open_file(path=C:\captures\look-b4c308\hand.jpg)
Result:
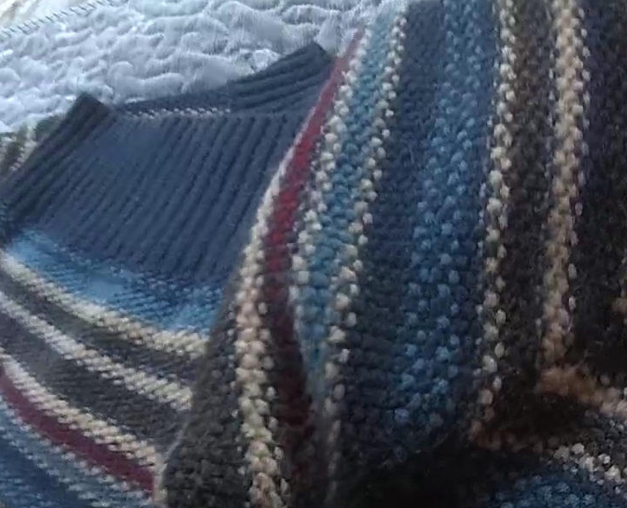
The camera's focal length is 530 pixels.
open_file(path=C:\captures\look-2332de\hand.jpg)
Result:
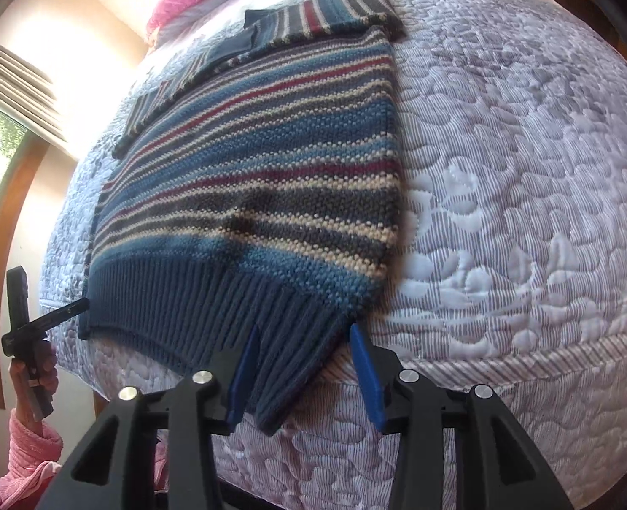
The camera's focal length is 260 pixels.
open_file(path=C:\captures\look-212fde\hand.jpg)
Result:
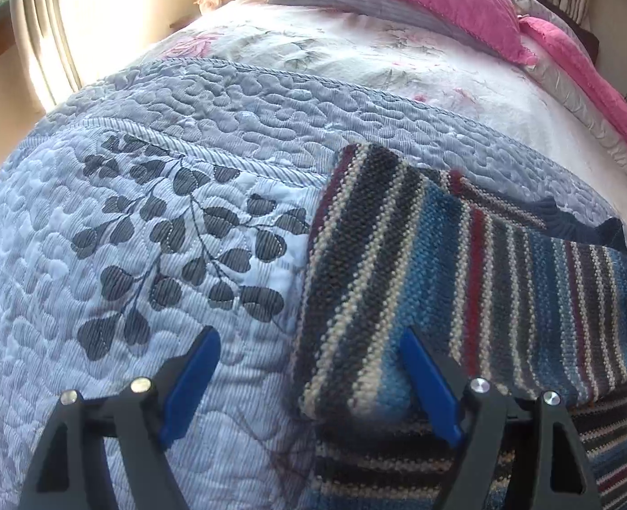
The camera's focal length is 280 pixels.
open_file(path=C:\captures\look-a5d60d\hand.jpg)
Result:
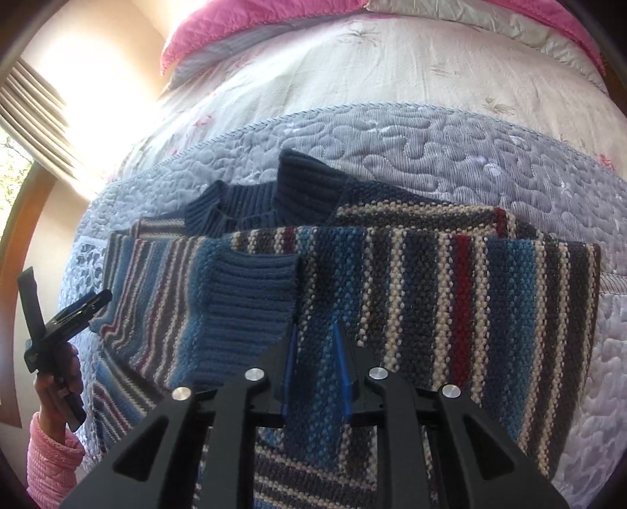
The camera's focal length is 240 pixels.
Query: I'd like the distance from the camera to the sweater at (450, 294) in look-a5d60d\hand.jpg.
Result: roughly 11.1 centimetres
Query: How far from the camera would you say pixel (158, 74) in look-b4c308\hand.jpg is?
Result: roughly 31.0 centimetres
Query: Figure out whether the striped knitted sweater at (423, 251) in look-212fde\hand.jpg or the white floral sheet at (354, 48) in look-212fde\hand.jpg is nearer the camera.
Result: the striped knitted sweater
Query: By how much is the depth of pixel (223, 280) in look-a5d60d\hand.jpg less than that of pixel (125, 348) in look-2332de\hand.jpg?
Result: 5.1 centimetres
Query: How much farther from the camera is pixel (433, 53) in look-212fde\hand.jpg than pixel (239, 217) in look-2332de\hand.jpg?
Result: 19.8 centimetres
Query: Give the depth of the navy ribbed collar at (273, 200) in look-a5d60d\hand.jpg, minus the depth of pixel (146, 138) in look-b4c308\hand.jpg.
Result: -9.3 centimetres
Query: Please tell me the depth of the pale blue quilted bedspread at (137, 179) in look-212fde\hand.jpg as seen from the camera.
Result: roughly 16.9 centimetres
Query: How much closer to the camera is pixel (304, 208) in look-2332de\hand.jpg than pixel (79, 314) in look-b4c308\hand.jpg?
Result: 5.1 centimetres
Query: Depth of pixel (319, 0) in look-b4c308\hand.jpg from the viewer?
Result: roughly 29.1 centimetres
